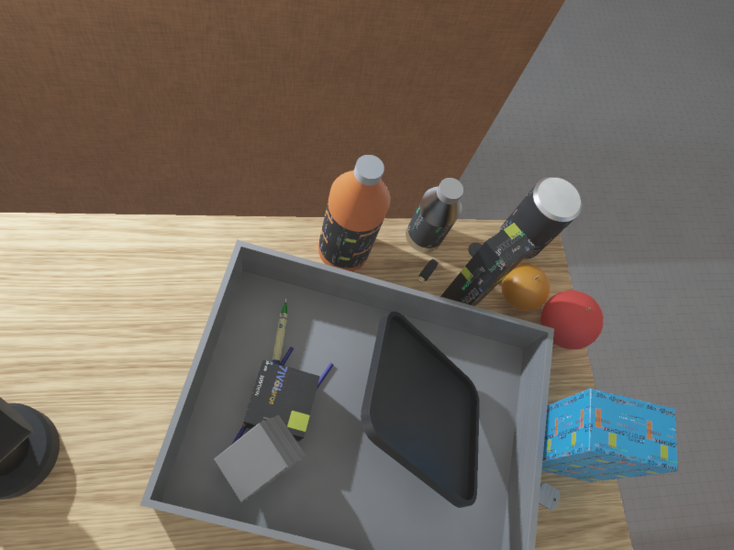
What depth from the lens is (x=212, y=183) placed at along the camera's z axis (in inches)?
49.20

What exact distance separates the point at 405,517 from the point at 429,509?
3.1 cm

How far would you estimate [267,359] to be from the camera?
0.70m

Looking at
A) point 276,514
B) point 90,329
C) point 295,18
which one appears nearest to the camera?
point 276,514

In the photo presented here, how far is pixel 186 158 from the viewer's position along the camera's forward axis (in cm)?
115.6

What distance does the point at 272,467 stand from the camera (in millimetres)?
583

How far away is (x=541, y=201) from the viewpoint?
72.4 cm

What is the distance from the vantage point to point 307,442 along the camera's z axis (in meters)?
0.68

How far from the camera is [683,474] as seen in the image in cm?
167.6

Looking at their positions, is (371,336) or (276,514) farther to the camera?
(371,336)

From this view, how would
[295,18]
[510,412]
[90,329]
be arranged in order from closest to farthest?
1. [90,329]
2. [510,412]
3. [295,18]

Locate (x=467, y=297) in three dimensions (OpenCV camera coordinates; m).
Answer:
(0.125, 0.028, 0.715)

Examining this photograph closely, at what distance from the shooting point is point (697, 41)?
2.44 metres

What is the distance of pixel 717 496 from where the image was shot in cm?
166.8

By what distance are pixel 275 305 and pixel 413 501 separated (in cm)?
28.9

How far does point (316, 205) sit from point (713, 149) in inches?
67.10

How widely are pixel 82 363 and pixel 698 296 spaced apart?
1.92 m

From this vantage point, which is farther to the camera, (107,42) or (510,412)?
(107,42)

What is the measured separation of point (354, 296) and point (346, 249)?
0.220ft

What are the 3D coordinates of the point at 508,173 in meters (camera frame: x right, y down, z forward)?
(0.490, -0.351, 1.994)

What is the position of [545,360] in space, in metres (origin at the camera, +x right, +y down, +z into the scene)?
(0.214, 0.103, 0.691)
